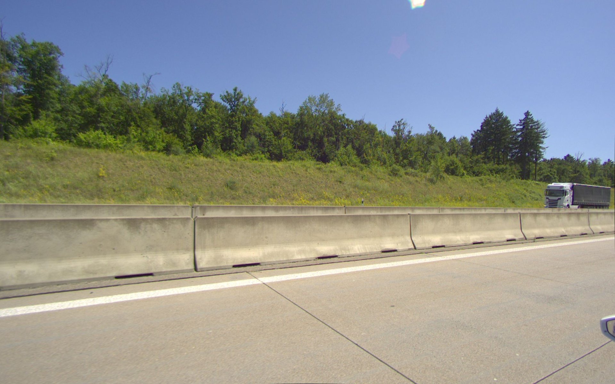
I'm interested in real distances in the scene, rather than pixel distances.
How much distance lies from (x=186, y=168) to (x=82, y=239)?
1163 inches

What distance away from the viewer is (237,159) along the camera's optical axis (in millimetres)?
37892

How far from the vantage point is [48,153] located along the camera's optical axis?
27915mm

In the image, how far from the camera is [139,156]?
32.0 meters

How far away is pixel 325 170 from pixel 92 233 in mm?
38218

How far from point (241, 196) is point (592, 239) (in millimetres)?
26864

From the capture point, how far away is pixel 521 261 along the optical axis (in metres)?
7.19

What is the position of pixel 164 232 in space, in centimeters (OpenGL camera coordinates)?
(-268, -68, -582)

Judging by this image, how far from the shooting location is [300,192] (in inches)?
1415

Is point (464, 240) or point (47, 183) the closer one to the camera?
point (464, 240)

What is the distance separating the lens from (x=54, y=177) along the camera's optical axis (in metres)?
25.3

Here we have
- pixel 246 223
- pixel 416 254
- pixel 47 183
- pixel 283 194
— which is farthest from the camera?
pixel 283 194

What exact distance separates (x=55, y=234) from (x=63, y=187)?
2540 cm

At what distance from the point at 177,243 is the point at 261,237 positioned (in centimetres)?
168

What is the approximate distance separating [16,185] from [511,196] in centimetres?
6763

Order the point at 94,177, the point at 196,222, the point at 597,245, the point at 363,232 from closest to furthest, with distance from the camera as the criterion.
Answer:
1. the point at 196,222
2. the point at 363,232
3. the point at 597,245
4. the point at 94,177

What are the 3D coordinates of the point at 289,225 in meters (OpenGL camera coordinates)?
(-0.47, -0.68, -7.20)

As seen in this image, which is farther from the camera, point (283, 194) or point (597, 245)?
point (283, 194)

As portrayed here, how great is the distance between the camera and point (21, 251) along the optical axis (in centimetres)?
483

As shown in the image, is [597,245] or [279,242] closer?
[279,242]

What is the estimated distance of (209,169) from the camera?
112ft

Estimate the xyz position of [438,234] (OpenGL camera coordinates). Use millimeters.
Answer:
(3975, -1180, -9750)

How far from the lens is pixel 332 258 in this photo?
23.9 ft
